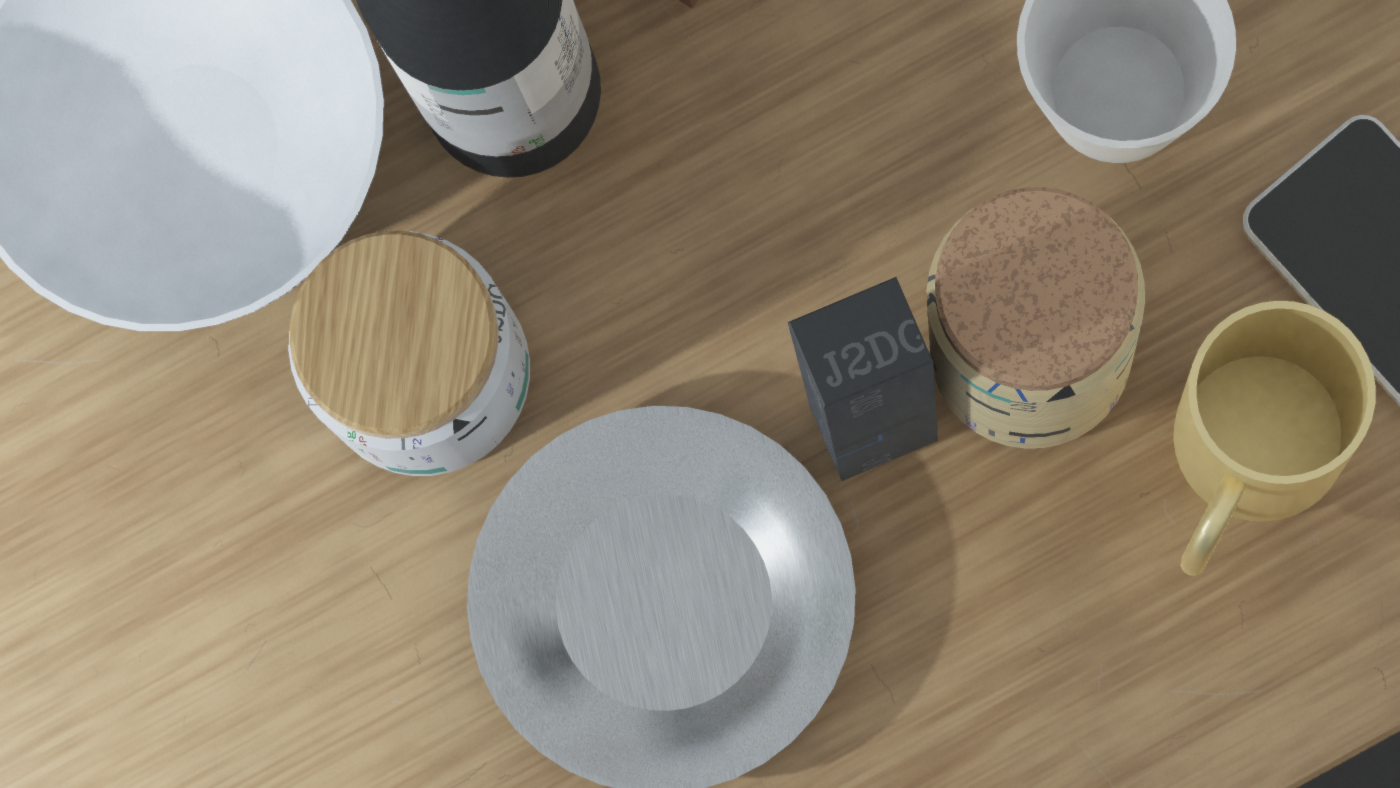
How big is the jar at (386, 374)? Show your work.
Actual size ≈ 8.8 cm
Edges: (332, 429), (487, 274)
Size in the image = √((487 - 332)² + (429 - 274)²) = 219 px
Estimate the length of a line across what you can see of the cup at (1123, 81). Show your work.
Actual size ≈ 8.0 cm
Edges: (1025, 81), (1227, 81)
Size in the image = 1227 - 1025 = 202 px
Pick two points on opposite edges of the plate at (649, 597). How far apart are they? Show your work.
Actual size ≈ 15.8 cm
Edges: (468, 597), (854, 597)
Size in the image = 854 - 468 = 386 px
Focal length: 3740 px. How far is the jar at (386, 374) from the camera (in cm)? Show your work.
Distance from the camera = focal length · actual size / size in the image = 3740 · 8.8 / 219 = 150.3 cm
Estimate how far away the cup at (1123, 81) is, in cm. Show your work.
Distance from the camera = focal length · actual size / size in the image = 3740 · 8.0 / 202 = 148.1 cm
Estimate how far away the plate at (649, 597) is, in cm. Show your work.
Distance from the camera = focal length · actual size / size in the image = 3740 · 15.8 / 386 = 153.1 cm
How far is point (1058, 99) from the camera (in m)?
1.565
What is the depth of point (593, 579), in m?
1.545
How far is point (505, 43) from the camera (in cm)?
139.4
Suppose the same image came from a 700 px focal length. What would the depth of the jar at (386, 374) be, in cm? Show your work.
Distance from the camera = focal length · actual size / size in the image = 700 · 8.8 / 219 = 28.1 cm
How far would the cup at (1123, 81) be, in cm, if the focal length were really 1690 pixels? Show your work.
Distance from the camera = focal length · actual size / size in the image = 1690 · 8.0 / 202 = 66.9 cm
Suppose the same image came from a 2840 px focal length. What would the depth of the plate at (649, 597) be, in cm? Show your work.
Distance from the camera = focal length · actual size / size in the image = 2840 · 15.8 / 386 = 116.2 cm
